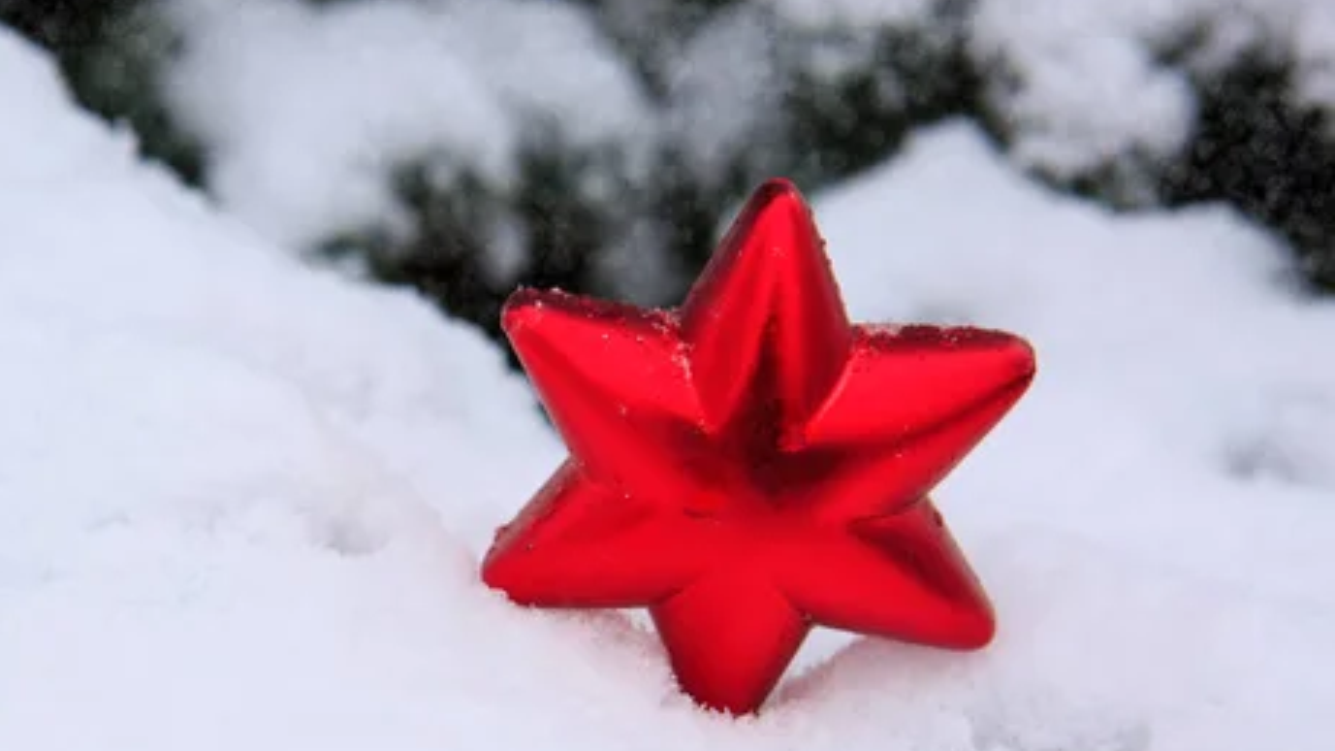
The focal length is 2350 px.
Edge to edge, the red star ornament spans 0.077 m.
